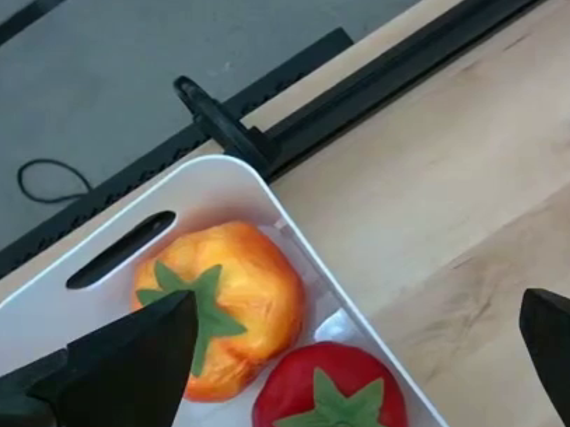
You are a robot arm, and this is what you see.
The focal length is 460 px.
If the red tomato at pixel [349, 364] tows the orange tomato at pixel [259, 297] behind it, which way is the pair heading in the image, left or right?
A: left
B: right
B

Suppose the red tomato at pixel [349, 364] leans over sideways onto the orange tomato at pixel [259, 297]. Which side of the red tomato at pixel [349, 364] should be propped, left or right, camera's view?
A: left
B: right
A

